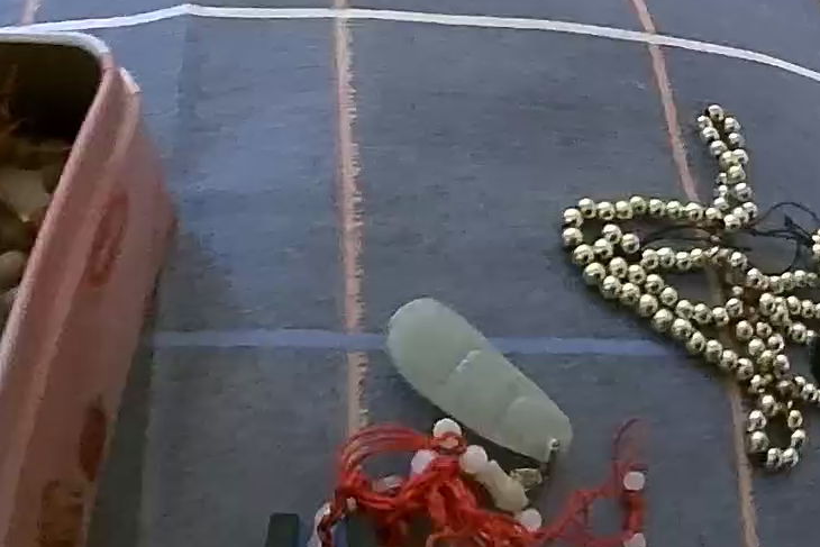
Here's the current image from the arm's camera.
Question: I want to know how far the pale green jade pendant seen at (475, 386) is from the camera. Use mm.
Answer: Around 133 mm.

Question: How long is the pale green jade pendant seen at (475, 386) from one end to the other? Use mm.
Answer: Around 44 mm.

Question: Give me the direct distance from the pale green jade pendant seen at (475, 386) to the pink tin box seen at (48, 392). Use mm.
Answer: Around 79 mm.

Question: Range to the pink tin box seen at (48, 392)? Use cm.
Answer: Around 10.3 cm.

